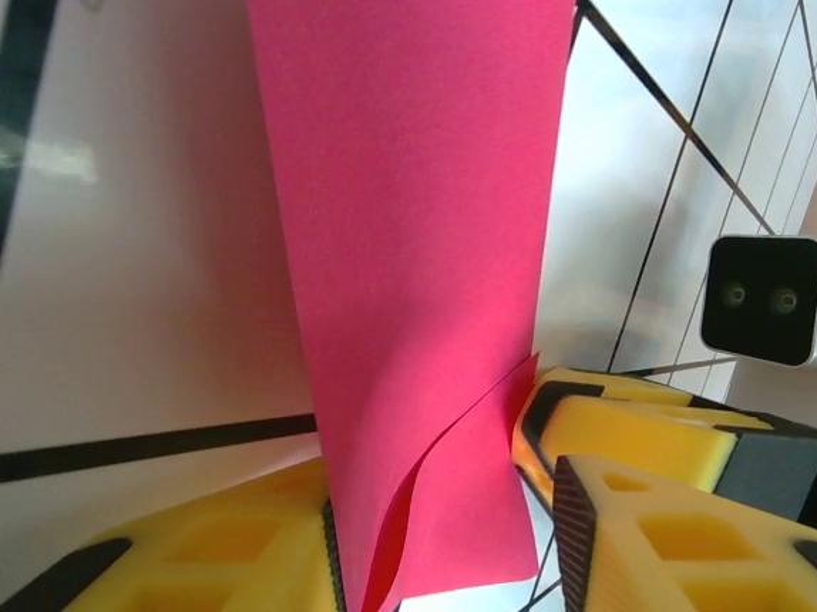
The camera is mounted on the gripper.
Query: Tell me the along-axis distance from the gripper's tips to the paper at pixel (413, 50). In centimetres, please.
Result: 3.1 centimetres
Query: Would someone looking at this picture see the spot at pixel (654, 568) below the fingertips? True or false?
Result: True
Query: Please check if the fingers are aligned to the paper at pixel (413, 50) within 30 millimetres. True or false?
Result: False
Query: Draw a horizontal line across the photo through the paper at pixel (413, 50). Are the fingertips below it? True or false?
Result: True
